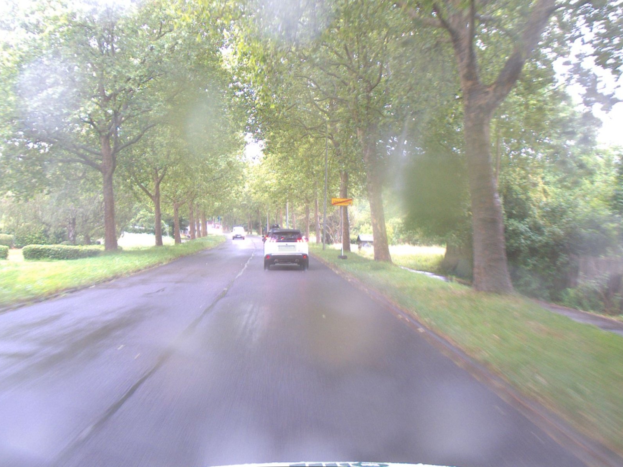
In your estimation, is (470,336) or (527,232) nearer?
(470,336)

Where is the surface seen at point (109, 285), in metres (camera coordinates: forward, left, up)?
(17.72, 5.69, -1.39)

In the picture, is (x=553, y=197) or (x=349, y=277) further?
(x=553, y=197)

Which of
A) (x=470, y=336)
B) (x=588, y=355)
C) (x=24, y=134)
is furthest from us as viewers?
(x=24, y=134)

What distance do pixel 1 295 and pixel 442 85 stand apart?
45.9ft

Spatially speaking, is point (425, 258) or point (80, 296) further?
point (425, 258)

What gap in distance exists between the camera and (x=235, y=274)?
2186 centimetres

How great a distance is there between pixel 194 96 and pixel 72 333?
90.7 feet

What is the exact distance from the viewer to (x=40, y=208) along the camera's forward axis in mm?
57861

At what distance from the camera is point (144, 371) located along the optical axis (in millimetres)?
6899

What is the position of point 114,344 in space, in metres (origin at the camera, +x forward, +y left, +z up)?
(8.34, 2.62, -1.41)

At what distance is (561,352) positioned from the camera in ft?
23.9

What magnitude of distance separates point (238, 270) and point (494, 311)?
14.3 meters

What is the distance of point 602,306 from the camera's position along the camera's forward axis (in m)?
21.4

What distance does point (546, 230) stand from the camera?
24013 mm

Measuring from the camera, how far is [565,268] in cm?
2388

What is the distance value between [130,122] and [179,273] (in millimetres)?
16893

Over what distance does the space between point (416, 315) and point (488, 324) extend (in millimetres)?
2180

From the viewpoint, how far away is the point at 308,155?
51987 millimetres

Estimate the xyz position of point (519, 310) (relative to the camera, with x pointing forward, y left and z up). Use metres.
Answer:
(11.42, -3.76, -1.33)

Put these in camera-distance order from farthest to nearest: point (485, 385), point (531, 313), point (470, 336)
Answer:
point (531, 313), point (470, 336), point (485, 385)

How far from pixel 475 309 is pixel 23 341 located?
721 cm

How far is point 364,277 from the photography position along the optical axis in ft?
59.5
